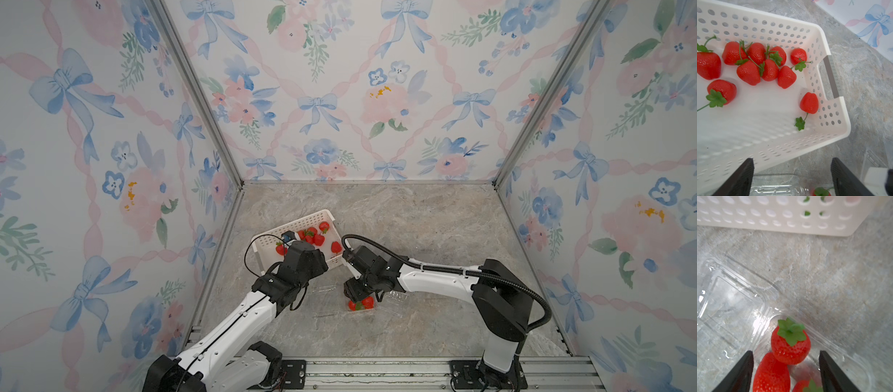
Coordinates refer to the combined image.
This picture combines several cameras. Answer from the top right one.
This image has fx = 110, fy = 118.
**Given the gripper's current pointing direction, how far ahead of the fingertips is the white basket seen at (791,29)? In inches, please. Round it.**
Approx. 7 inches.

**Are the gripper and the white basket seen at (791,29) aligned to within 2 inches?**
No.

